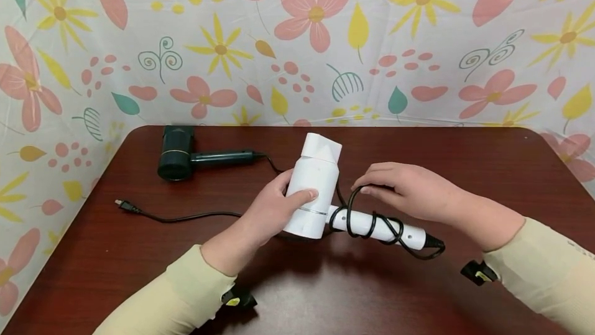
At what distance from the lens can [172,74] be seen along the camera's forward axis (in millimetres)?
614

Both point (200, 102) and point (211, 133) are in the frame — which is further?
point (211, 133)

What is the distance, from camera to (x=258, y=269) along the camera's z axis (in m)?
0.515

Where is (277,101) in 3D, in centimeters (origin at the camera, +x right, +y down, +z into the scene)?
(-4.8, -17.2, 68.3)

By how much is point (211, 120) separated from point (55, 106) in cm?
33.4

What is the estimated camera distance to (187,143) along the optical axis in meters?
0.649

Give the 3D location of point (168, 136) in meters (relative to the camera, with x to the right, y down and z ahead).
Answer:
(-0.292, -0.077, 0.649)

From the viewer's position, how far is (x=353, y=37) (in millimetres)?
542

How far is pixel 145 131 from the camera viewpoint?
2.477ft

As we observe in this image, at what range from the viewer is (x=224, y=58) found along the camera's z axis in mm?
574

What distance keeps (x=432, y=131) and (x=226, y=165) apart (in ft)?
1.726

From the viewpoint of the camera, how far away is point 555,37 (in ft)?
1.762

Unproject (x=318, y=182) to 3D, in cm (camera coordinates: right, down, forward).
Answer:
(2.9, 2.3, 41.1)

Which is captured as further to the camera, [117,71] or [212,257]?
[117,71]

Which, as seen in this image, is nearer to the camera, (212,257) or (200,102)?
(212,257)

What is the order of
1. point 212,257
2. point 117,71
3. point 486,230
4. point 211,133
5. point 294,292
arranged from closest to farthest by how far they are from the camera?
point 486,230 < point 212,257 < point 294,292 < point 117,71 < point 211,133

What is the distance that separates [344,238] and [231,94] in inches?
16.49

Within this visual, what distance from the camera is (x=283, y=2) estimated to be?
1.574 feet

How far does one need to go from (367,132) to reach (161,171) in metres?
0.518

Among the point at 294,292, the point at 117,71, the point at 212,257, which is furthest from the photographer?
the point at 117,71

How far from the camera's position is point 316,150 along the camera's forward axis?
419mm

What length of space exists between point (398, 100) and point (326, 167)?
35.7 centimetres

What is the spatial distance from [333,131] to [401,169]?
1.352 ft
